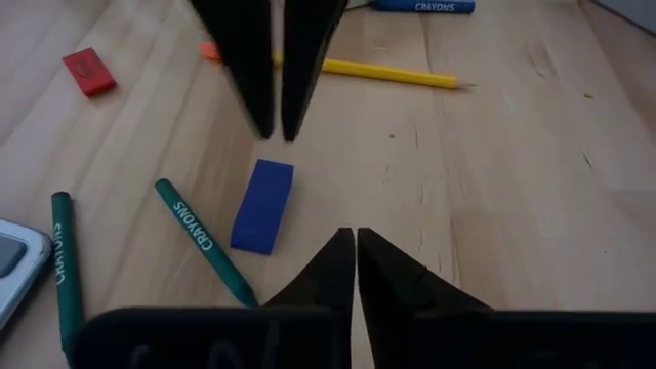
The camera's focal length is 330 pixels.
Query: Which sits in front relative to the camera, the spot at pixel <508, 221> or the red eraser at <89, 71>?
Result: The spot at pixel <508, 221>
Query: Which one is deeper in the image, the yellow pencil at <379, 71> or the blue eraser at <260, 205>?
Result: The yellow pencil
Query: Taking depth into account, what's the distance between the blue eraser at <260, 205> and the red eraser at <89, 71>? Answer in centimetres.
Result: 15.9 cm
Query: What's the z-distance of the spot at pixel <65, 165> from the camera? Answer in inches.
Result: 7.3 in
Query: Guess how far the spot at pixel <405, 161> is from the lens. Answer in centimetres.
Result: 19.3 cm
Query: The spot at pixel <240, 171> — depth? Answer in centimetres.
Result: 18.7 cm
